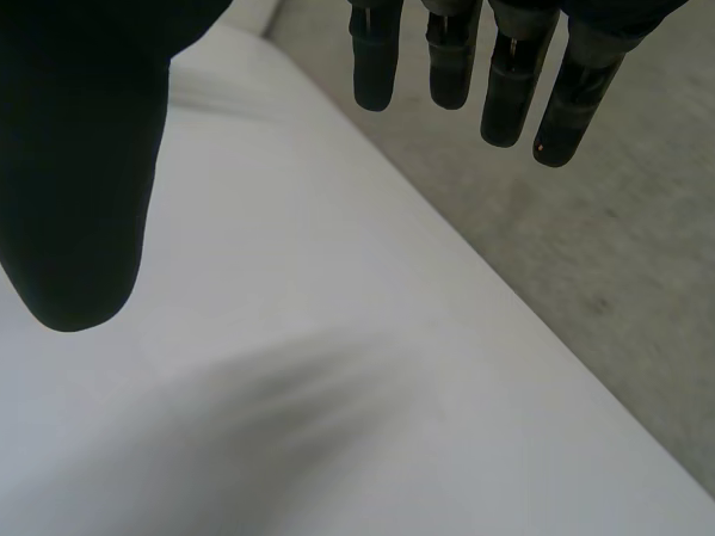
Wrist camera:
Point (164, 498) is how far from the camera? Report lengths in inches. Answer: That's 8.8 inches.
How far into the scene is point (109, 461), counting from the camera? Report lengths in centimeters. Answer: Close to 22.5 centimeters.
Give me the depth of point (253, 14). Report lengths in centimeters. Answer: I'd estimate 87.3 centimeters.
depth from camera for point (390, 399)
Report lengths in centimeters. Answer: Close to 36.2 centimeters.
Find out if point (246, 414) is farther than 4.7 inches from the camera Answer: Yes
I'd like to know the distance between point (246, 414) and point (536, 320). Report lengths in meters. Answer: About 0.492 meters apart.
